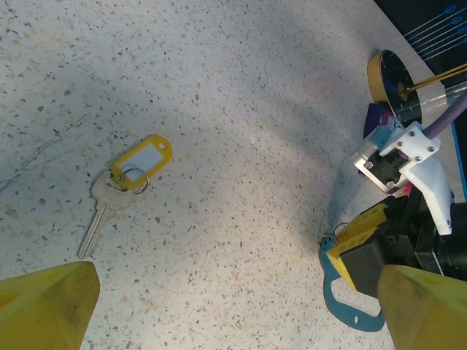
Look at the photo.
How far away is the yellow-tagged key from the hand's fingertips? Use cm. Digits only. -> 12.8
